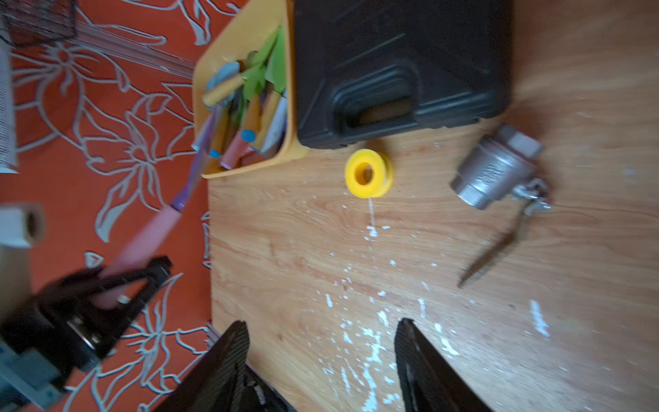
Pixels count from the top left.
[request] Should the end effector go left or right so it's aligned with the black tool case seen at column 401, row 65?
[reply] Right
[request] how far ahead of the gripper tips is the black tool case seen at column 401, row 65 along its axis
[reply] 0.182 metres
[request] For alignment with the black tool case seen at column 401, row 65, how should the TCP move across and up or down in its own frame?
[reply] 0.071 metres to the right / 0.098 metres up
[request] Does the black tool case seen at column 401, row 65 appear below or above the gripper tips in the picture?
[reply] Above
